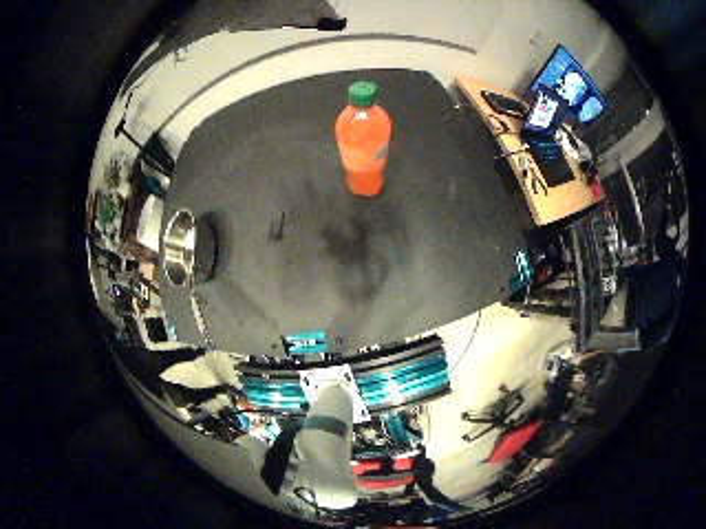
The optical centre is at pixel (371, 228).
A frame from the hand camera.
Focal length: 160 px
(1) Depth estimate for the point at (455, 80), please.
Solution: Roughly 61.3cm
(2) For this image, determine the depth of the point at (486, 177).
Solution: Roughly 40.1cm
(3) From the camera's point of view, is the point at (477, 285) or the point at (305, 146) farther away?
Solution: The point at (305, 146)
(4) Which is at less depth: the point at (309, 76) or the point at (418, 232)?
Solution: The point at (418, 232)
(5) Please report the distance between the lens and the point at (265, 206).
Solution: Roughly 34.2cm
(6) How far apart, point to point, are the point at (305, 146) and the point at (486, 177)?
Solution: Roughly 49.6cm
